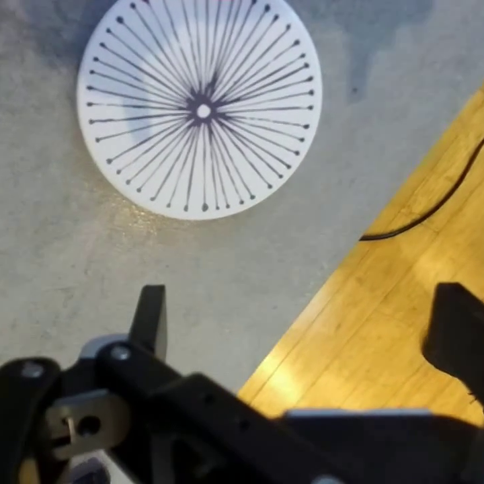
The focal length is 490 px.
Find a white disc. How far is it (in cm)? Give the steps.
Location: (200, 78)
Edges: (77, 109), (320, 109)
Apparent size = 320 − 77 = 243 px
Physical size ≈ 10.6 cm
Distance = focal length × physical size ÷ apparent size = 490 × 10.6 ÷ 243 = 21.4 cm
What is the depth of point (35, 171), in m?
0.218
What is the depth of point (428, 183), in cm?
116.0
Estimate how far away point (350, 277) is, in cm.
124.1
